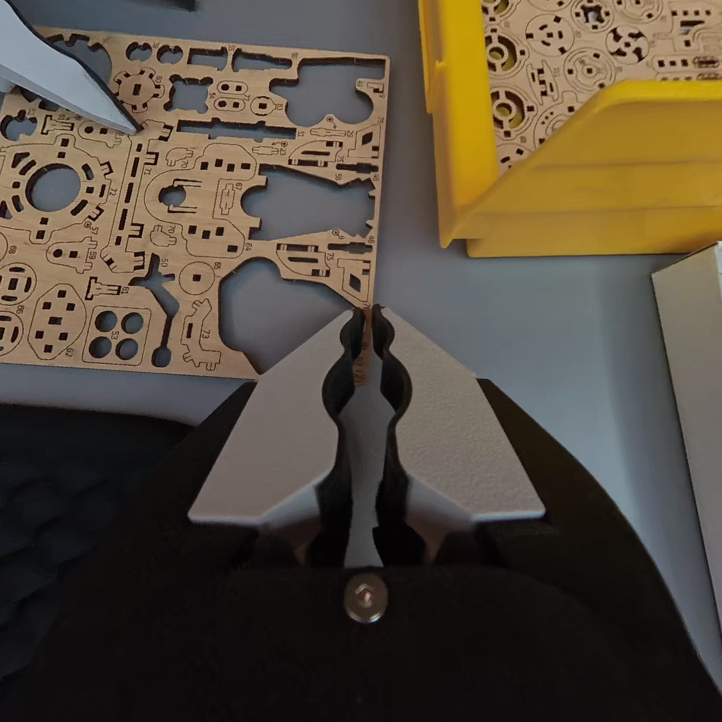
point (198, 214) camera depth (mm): 165
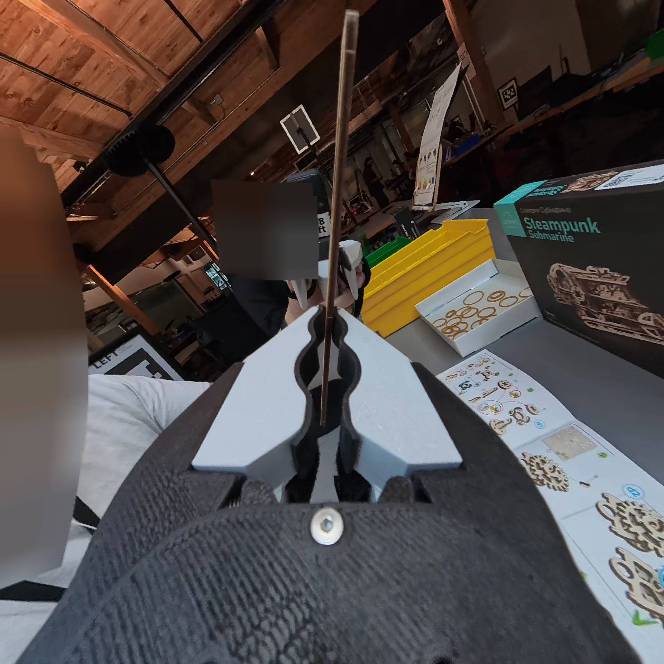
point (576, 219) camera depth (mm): 219
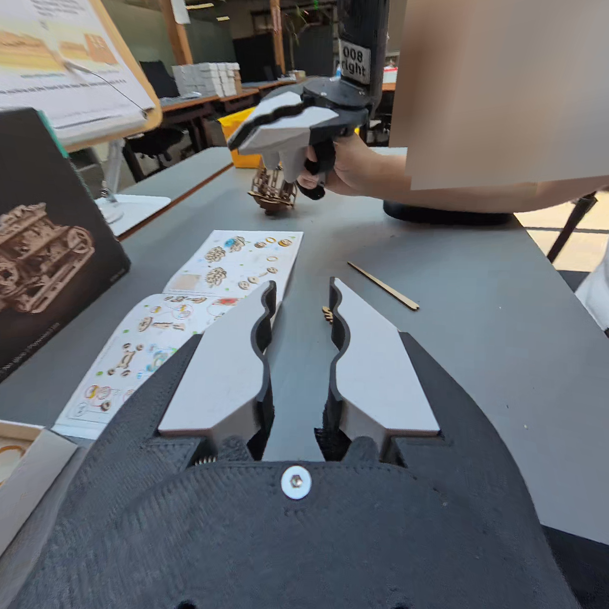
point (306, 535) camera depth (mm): 43
